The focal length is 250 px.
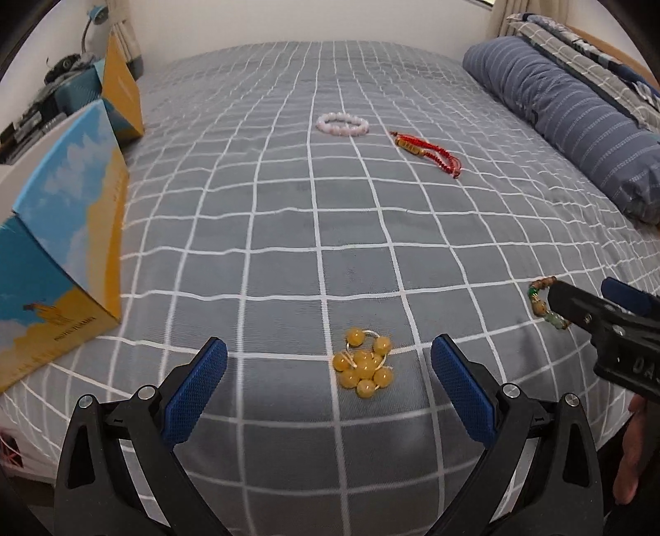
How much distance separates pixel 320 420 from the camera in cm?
10.8

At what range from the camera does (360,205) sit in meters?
0.194

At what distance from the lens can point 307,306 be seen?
0.147 meters

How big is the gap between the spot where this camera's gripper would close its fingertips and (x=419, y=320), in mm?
56

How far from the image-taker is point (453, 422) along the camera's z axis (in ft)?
0.337

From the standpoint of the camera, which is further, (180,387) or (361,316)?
(361,316)

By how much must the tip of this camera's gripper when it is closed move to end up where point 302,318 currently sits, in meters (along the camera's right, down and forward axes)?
(-0.014, -0.008, 0.012)

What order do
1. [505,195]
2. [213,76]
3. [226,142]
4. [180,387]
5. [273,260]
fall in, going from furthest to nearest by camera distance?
[213,76]
[226,142]
[505,195]
[273,260]
[180,387]

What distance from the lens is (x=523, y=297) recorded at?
0.492 feet

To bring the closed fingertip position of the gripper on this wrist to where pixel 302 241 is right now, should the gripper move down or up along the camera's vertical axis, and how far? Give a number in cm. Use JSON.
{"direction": "up", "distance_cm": 5.5}

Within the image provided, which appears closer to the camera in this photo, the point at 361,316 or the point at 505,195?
the point at 361,316

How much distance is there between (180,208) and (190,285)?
8.6 centimetres

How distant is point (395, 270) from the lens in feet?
0.531

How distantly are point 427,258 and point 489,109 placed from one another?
0.641 meters

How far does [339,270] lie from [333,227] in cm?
3.6

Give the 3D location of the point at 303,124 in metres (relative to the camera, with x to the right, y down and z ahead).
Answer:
(-0.031, -0.191, 0.293)

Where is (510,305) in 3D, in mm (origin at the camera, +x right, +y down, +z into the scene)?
(130, 25, 145)

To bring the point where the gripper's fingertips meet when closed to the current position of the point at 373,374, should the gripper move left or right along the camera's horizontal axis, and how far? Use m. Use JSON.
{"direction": "right", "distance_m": 0.024}

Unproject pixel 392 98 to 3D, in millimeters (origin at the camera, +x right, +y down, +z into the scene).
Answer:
(130, -344, 411)

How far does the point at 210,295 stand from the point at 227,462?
0.100 metres

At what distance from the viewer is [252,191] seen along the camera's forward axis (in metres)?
0.202

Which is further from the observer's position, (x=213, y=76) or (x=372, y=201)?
(x=213, y=76)

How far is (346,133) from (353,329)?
0.237 metres

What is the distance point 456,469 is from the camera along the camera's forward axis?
8.7 cm

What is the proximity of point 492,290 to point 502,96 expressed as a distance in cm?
86.2

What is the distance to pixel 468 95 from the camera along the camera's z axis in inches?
21.12

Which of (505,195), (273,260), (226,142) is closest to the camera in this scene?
(273,260)
